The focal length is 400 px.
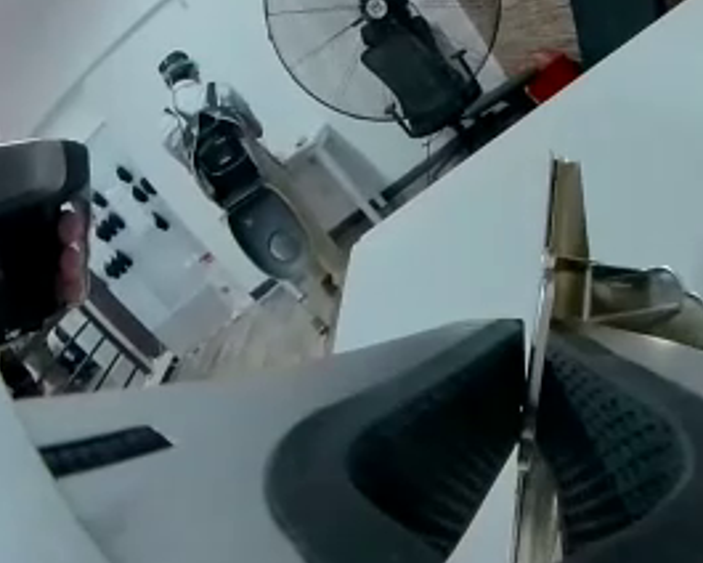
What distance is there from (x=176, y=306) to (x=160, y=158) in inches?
57.87

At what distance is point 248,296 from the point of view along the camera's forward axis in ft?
12.648

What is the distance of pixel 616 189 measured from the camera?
0.785 feet

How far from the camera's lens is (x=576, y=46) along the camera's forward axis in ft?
3.770

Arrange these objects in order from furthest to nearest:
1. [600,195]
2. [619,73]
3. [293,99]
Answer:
1. [293,99]
2. [619,73]
3. [600,195]

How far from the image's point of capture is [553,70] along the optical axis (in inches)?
44.71

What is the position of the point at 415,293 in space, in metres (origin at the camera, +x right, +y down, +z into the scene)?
(0.054, 0.011, 0.362)

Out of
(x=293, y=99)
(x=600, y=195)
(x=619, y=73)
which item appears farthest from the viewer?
(x=293, y=99)

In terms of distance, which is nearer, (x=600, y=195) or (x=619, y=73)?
(x=600, y=195)

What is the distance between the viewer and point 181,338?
4.332 metres

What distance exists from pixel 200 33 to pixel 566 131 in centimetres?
315.5

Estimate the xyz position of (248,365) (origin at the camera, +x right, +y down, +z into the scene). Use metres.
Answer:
(-0.691, 0.559, 2.973)

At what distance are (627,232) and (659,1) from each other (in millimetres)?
540

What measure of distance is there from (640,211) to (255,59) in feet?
10.166

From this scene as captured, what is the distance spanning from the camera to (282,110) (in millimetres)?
2923

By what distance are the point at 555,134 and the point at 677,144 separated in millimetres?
168

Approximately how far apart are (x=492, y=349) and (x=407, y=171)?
121.53 inches

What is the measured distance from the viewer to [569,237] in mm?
100

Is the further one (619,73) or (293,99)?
(293,99)

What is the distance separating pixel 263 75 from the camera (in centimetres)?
281.2

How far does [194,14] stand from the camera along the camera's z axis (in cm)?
265.0

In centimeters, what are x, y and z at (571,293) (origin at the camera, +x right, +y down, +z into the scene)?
(5.9, 0.6, 10.3)
